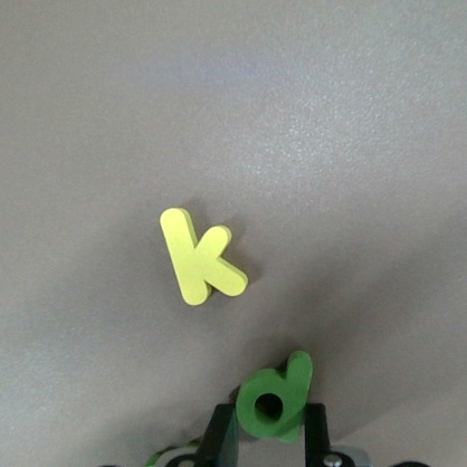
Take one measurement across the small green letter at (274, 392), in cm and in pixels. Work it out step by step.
Physical size ≈ 2.3 cm
Edge pixels: (242, 386), (306, 399)
Apparent size = √((306 - 242)² + (399 - 386)²) = 65 px
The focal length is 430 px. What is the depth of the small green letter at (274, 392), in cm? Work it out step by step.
Distance = focal length × physical size / apparent size = 430 × 2.3 / 65 = 15.2 cm
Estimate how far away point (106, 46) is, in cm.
14.1
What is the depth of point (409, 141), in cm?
14.5
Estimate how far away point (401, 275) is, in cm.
15.2
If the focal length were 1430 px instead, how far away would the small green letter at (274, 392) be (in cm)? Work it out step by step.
Distance = focal length × physical size / apparent size = 1430 × 2.3 / 65 = 50.6 cm
